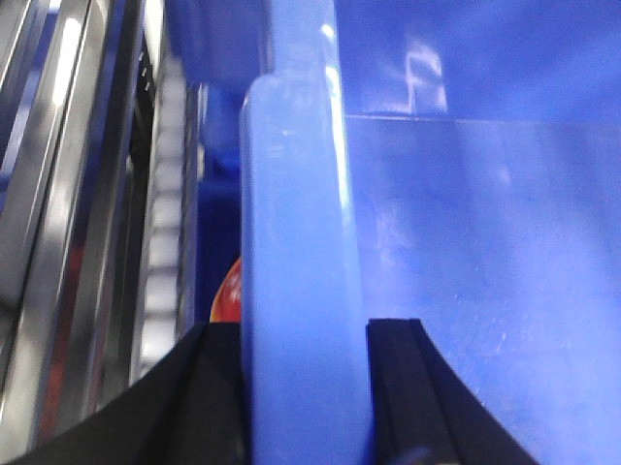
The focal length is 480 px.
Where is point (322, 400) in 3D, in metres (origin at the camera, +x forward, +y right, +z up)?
(0.080, 0.004, -0.032)

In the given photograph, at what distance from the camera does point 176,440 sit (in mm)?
73

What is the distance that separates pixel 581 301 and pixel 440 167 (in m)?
0.116

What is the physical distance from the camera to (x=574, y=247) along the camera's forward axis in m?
0.303

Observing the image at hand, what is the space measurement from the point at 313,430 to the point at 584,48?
272 mm

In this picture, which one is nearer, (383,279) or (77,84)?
(383,279)

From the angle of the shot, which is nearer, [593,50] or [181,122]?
[593,50]

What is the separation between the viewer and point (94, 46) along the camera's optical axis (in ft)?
1.608

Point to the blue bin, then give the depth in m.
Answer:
(446, 223), 0.294 m

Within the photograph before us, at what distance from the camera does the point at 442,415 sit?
0.075m

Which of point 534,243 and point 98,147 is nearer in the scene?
point 534,243

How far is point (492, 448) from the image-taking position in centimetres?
6.8

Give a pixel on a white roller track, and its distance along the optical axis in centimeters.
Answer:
[166, 204], 42.7 centimeters

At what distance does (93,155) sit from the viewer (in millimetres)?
422

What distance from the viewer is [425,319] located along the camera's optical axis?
0.269m

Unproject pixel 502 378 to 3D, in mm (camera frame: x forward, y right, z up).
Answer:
(266, 113, -93)

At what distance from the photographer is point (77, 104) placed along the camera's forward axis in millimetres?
447

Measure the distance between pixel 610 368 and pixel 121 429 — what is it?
0.296 meters

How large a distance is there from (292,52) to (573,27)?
211 mm
